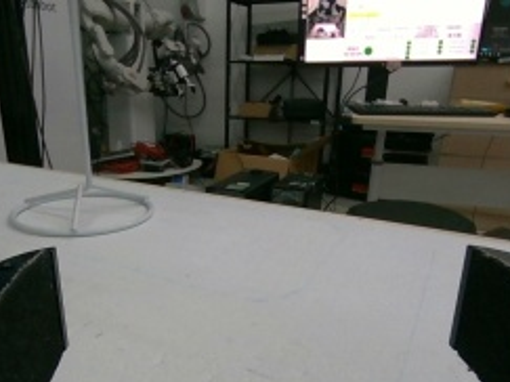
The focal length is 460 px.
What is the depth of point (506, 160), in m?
2.25
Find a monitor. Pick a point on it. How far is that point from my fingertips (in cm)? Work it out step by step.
Where the fingertips would meet: pixel (246, 277), depth ≈ 11.2 cm
Monitor: pixel (359, 32), depth ≈ 159.4 cm
Forward = object depth - fingertip depth = 159.4 - 11.2 = 148.2 cm
Right of the fingertips ≈ 51.8 cm
Down from the fingertips ≈ -77.3 cm
Total distance = √(forward² + right² + down²) = √(148.2² + 51.8² + (-77.3)²) = 175.0 cm
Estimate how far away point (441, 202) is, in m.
1.81
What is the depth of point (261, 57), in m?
2.99
